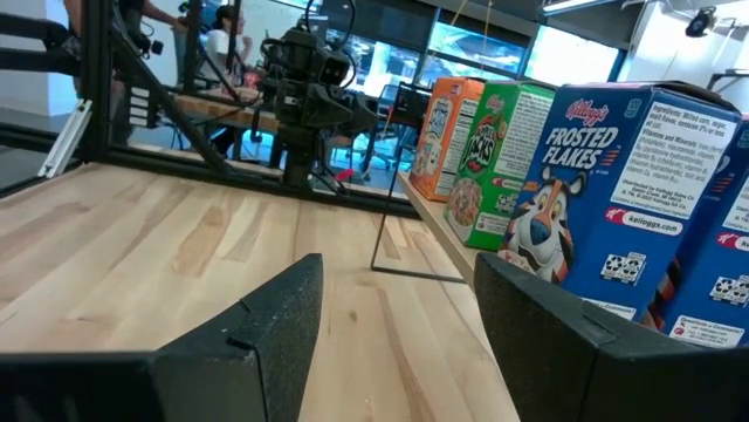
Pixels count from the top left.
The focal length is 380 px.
Prompt: My fingers vs the green cereal box at [516, 101]: how far apart, left to right? I need it in cm. No need to be exact. Number only. Use signs: + is right.
Response: 9

Prompt: Forward gap along the gripper's axis between gripper tips and the green cereal box at [516, 101]? I need it in cm. No need to be exact. Number only.
Response: 18

Prompt: which way to nudge the arm for the blue cardboard cereal box at [698, 311], left or right
Response: right

Prompt: For the green cereal box at [516, 101], give the up-or-down offset from the gripper's boresight in the wrist image. I need it in cm. No need to be exact. Number only. Use signs: + is up.
Response: 3

Prompt: Depth reading at the blue cardboard cereal box at [698, 311]? I need it in cm. No need to be exact. Number only.
Response: 22

